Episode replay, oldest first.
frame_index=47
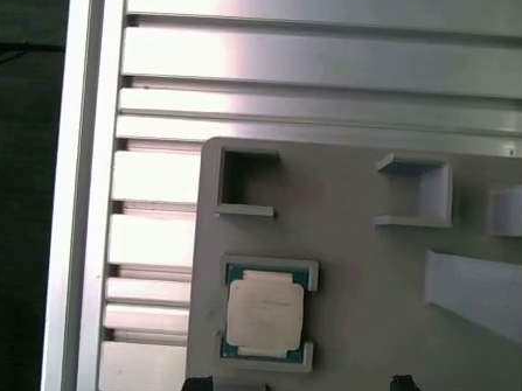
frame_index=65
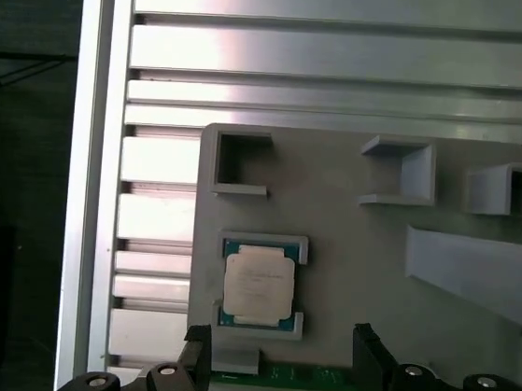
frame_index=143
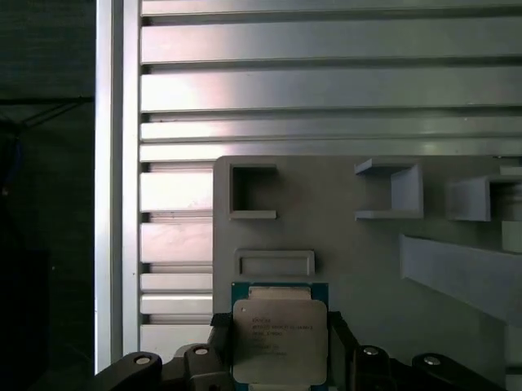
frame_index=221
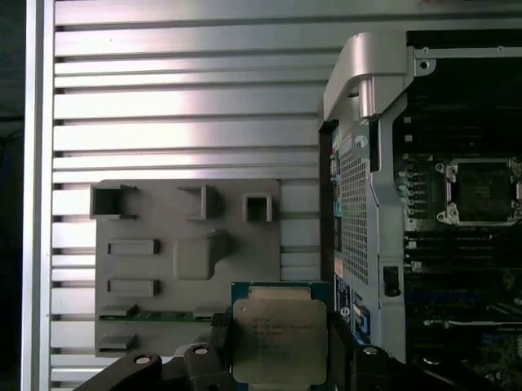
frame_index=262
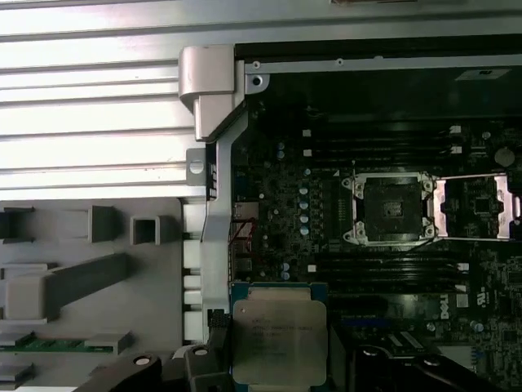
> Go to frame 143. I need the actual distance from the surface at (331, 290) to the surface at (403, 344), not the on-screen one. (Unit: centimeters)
6.8 cm.
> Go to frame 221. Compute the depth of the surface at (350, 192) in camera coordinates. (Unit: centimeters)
29.1 cm.
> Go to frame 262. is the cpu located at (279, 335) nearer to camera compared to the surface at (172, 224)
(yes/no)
Yes.
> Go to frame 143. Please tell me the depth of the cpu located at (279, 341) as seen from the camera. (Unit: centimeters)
14.7 cm.
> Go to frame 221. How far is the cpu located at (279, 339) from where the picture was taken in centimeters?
14.6 cm.
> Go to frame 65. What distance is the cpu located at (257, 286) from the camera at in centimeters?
23.3 cm.
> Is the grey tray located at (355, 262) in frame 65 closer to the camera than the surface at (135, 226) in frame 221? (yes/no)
Yes.
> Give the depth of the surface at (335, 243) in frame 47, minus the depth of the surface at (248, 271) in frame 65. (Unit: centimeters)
4.9 cm.
